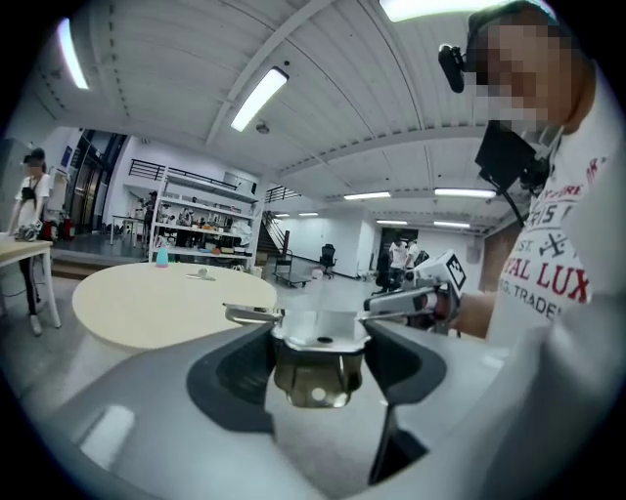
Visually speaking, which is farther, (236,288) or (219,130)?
(219,130)

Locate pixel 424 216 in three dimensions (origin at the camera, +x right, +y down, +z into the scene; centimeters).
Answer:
(402.4, -120.1, 454.9)

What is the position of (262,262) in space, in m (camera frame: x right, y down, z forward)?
(-1.467, 0.371, 4.088)

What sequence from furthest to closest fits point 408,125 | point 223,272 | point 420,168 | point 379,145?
point 420,168
point 379,145
point 408,125
point 223,272

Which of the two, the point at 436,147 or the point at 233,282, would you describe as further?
the point at 436,147

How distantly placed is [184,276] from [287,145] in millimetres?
2817

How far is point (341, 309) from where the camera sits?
2788mm

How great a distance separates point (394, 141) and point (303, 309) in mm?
3144

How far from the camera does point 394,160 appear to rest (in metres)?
2.340

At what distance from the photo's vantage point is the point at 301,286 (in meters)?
3.798

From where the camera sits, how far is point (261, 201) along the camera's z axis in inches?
125.66

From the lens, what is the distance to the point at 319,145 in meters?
2.413

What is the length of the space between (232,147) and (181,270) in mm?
3068

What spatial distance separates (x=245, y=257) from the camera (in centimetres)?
284.9

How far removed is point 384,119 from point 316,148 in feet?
4.532

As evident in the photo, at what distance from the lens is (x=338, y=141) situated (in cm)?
219.2

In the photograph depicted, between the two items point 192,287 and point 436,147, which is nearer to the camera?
point 192,287

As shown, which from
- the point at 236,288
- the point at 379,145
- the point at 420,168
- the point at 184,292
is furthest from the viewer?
the point at 420,168

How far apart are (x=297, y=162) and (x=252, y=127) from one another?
4.331ft

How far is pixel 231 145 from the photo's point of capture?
2498mm

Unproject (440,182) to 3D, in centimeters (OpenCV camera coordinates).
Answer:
(282.3, -150.4, 252.0)

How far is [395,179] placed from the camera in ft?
9.810

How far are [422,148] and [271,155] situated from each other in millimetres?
2946
